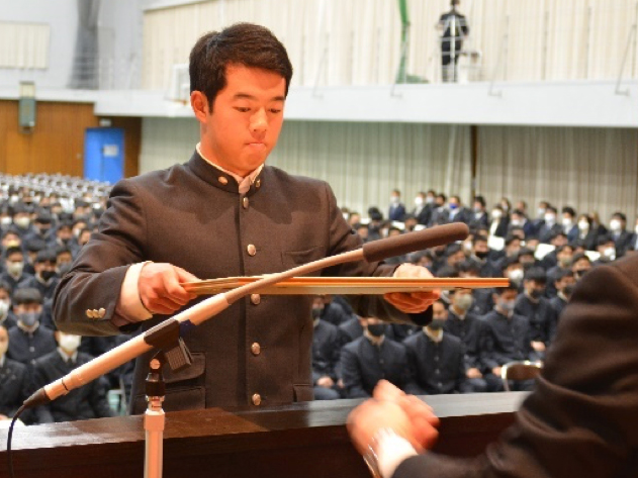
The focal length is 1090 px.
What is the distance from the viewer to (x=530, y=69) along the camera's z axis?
60.8ft

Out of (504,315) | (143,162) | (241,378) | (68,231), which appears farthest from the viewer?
(143,162)

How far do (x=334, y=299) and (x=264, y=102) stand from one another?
25.9ft

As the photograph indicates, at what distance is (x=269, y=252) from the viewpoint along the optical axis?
220 cm

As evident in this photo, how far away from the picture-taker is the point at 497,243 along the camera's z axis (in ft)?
54.2

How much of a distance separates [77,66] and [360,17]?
37.6 ft

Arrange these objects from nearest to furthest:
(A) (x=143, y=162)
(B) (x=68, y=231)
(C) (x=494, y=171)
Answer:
(B) (x=68, y=231), (C) (x=494, y=171), (A) (x=143, y=162)

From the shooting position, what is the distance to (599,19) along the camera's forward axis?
17375 mm

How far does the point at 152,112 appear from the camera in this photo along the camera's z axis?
2728 centimetres

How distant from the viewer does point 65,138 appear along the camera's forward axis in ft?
98.2

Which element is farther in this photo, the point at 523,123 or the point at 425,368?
the point at 523,123

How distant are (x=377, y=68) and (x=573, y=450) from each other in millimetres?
21282

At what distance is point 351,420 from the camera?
1.45 m

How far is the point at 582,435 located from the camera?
3.76 feet

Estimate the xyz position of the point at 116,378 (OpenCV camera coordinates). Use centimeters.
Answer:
(-161, 111, 858)

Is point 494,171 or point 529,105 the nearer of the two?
point 529,105

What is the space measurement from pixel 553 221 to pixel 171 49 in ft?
52.4

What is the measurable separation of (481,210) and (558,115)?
280 centimetres

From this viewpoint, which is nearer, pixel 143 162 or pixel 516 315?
pixel 516 315

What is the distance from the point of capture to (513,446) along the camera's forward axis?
1.20m

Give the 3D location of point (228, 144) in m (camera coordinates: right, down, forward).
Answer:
(-0.18, -0.19, 2.16)

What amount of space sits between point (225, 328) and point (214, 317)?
0.10ft

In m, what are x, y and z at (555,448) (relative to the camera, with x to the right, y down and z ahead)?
(0.25, 0.22, 1.16)
